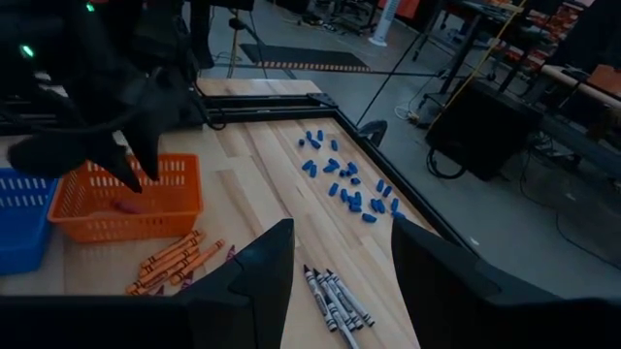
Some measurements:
**Question:** Given 94 cm, is the spot at pixel (571, 223) nearer the camera than that? Write 1 for yes and 0 for no.
**Answer:** 0

**Question:** Which is nearer to us in this shot, the spot at pixel (24, 47) or the spot at pixel (440, 262)?
**Answer:** The spot at pixel (440, 262)

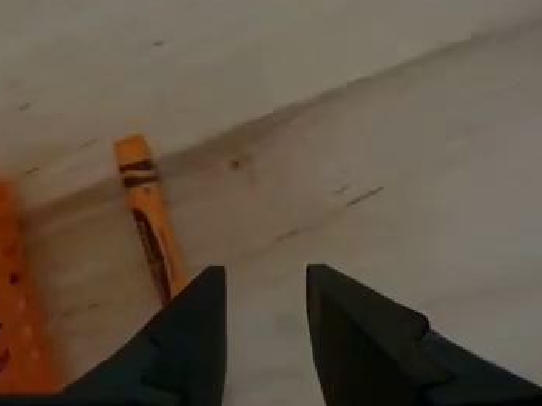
**Question:** Given 6 cm, is the spot at pixel (419, 6) nearer the camera than that? Write 1 for yes and 0 for no.
**Answer:** 0

**Question:** Which is nearer to us in this shot, the spot at pixel (128, 244) or the spot at pixel (14, 385)?
**Answer:** The spot at pixel (14, 385)

